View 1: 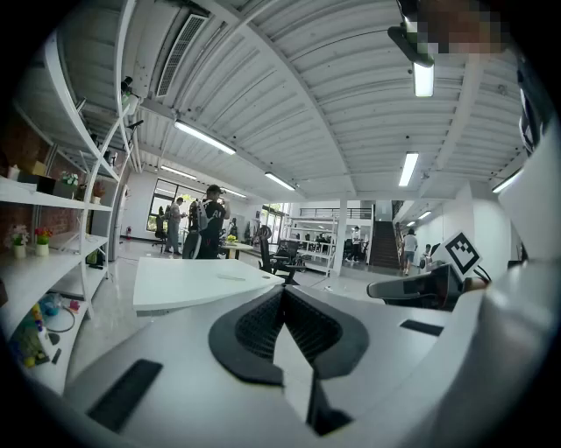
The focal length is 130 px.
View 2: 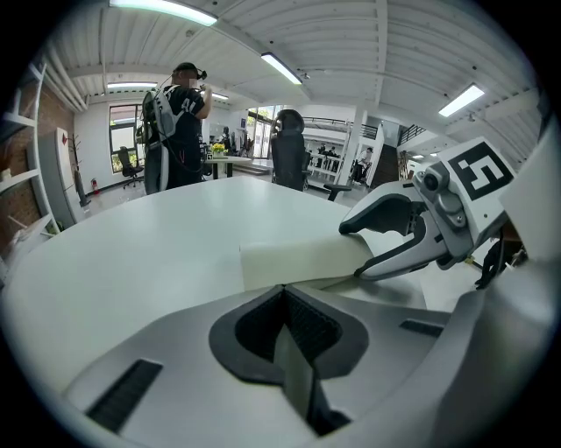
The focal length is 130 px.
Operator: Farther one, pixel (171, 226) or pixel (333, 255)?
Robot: Pixel (171, 226).
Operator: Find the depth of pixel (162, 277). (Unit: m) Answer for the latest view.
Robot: 0.11m.
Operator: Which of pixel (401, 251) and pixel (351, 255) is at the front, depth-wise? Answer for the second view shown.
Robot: Pixel (401, 251).
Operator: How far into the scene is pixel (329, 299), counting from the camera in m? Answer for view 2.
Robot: 0.08m.
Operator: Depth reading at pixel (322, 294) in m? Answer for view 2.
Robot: 0.08m.
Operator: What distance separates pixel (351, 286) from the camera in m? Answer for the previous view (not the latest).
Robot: 2.87m.
